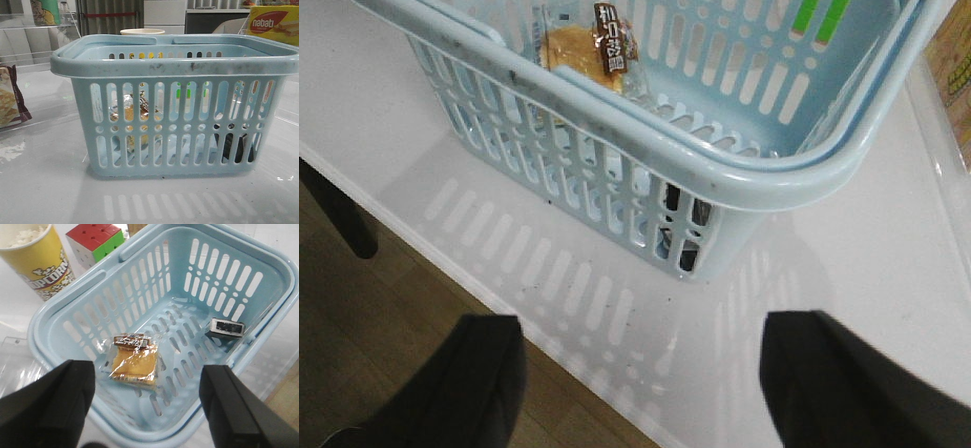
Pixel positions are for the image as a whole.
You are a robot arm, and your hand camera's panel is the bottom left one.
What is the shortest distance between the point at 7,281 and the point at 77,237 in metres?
0.227

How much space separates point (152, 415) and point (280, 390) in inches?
8.87

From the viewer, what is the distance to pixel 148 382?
37.3 centimetres

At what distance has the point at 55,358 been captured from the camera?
0.816 feet

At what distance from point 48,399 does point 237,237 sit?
33.2cm

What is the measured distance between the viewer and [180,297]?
0.501 m

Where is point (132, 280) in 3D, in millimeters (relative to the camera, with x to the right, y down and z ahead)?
(-28, -74, 372)

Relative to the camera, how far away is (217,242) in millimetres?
349

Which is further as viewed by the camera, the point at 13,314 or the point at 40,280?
the point at 13,314

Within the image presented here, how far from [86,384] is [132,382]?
0.296 meters

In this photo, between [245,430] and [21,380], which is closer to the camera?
[245,430]

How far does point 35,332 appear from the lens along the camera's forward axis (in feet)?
0.872

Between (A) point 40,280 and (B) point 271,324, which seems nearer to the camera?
(B) point 271,324

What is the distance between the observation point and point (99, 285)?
32.1 cm

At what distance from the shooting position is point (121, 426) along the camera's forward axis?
8.47 inches

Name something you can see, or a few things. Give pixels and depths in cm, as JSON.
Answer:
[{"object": "popcorn cup", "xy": [35, 259], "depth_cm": 39.3}, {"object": "colour cube", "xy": [94, 239], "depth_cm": 48.4}, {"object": "bread", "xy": [134, 362], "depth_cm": 38.5}, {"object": "black tissue pack", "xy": [227, 328], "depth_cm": 40.3}]

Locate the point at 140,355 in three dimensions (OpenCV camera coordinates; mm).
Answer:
(-16, 51, 390)

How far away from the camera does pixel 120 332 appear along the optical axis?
43.4 centimetres
